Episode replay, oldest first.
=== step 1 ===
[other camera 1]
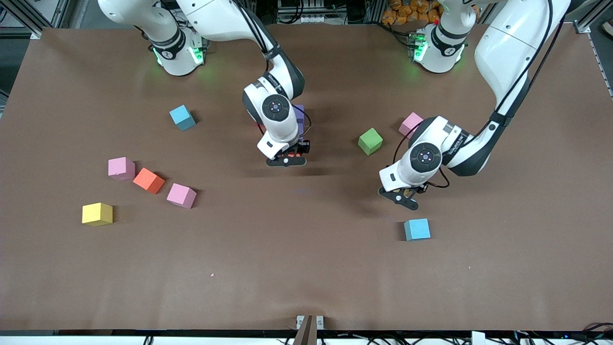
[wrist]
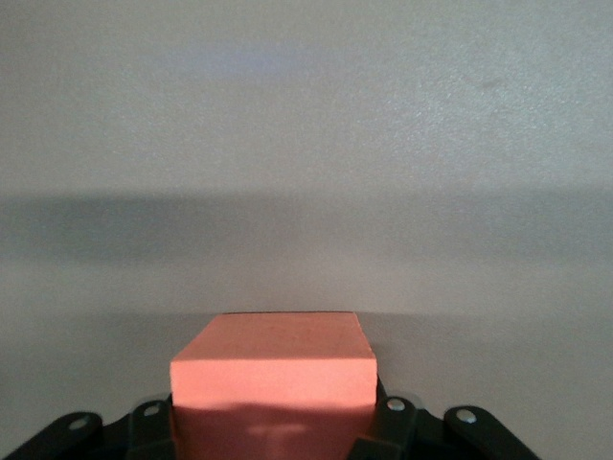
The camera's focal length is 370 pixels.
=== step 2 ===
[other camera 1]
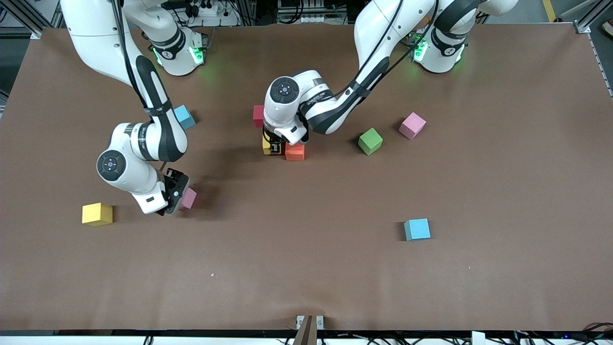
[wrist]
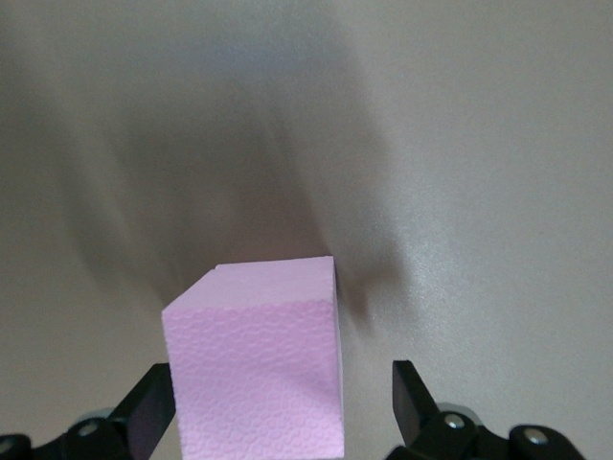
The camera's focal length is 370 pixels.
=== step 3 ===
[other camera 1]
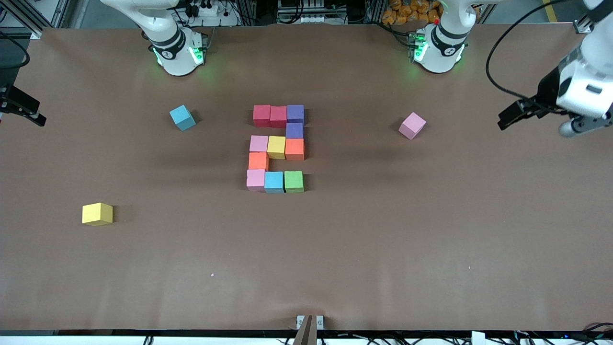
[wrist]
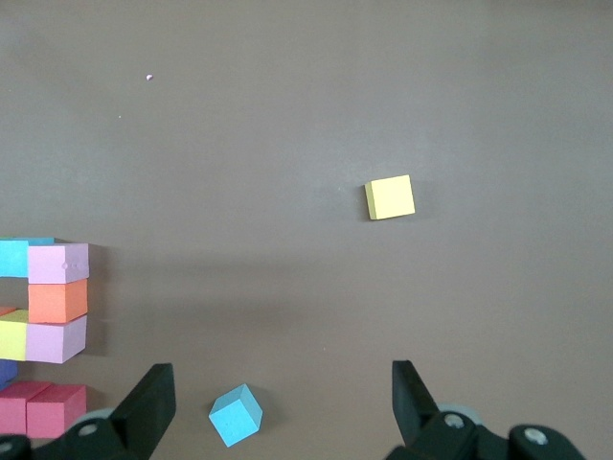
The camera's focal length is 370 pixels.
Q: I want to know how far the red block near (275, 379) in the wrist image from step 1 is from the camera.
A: 107 millimeters
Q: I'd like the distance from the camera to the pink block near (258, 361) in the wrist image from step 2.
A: 126 millimeters
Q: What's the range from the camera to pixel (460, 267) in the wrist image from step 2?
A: 178 millimeters
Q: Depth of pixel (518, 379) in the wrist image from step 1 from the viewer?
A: 169 millimeters
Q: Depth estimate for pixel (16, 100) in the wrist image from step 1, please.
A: 157 millimeters
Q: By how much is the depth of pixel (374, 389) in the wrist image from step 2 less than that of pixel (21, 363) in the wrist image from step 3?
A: 459 millimeters
